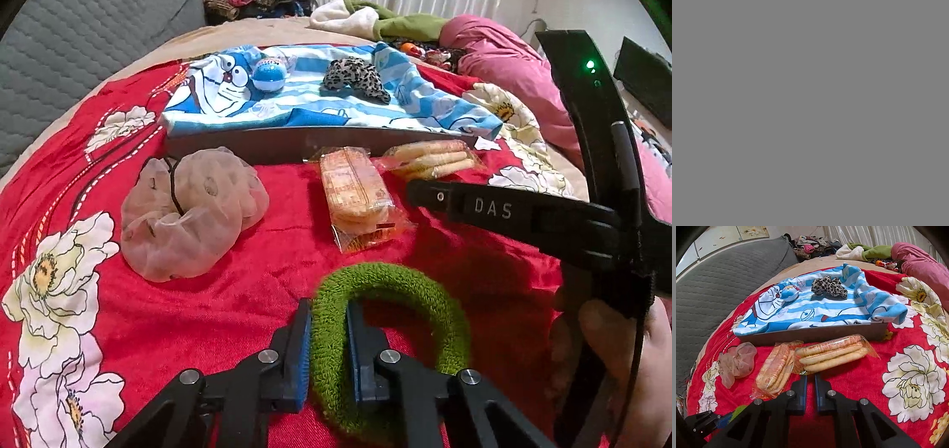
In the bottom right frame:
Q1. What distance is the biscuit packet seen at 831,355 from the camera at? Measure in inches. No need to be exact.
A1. About 4 in.

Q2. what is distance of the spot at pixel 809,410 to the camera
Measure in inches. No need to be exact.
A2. About 4 in.

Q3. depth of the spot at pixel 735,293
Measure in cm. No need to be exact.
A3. About 57 cm.

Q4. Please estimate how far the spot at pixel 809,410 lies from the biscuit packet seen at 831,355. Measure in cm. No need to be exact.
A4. About 7 cm.

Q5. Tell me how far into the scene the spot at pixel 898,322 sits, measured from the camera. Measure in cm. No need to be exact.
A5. About 10 cm.

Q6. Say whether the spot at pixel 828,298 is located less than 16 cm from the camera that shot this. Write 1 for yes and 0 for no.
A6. 0

